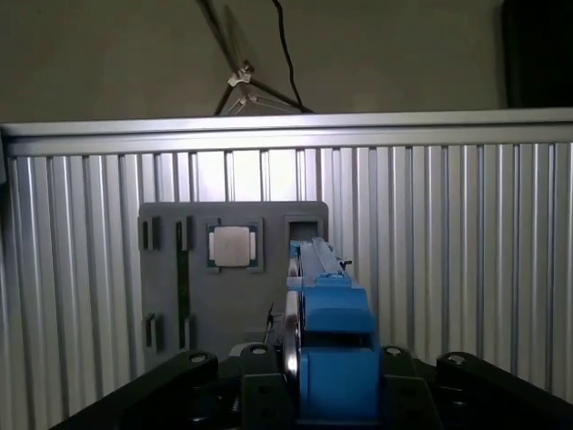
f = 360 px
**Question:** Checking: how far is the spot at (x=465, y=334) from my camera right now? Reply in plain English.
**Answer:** That's 40.0 centimetres.

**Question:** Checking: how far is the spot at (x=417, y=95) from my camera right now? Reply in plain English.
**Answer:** That's 116.8 centimetres.

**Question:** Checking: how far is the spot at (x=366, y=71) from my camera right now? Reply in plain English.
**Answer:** That's 116.8 centimetres.

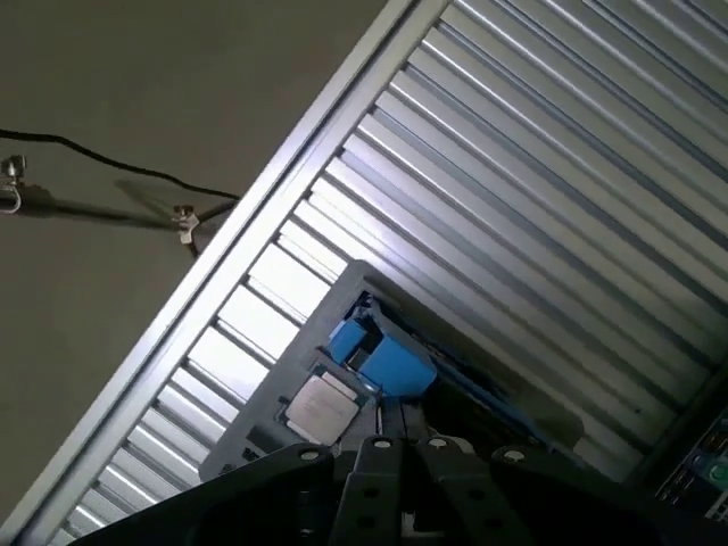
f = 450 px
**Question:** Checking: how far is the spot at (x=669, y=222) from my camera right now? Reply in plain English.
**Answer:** That's 32.9 centimetres.

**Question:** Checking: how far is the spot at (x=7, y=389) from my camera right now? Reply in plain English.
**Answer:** That's 116.3 centimetres.

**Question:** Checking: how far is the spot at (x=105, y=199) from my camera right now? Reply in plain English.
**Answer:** That's 112.5 centimetres.

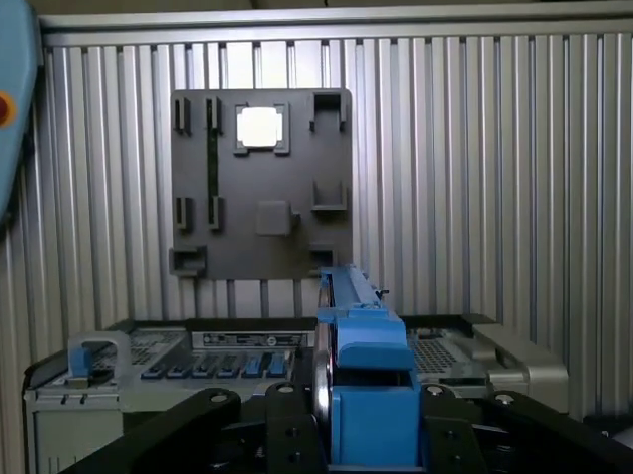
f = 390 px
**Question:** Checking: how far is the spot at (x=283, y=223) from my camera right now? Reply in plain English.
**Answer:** That's 31.5 centimetres.

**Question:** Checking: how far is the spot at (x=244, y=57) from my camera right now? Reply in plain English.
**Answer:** That's 45.4 centimetres.

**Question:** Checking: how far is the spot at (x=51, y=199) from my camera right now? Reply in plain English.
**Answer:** That's 45.9 centimetres.

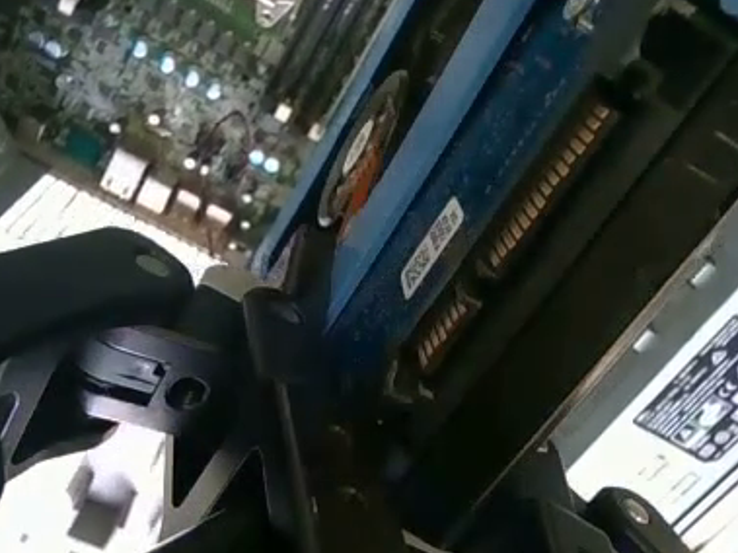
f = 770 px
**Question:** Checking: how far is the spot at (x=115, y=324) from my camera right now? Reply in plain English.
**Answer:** That's 9.4 centimetres.

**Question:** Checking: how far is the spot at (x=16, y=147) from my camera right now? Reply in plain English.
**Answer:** That's 38.2 centimetres.

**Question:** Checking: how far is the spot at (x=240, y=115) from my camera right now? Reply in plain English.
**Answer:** That's 41.6 centimetres.

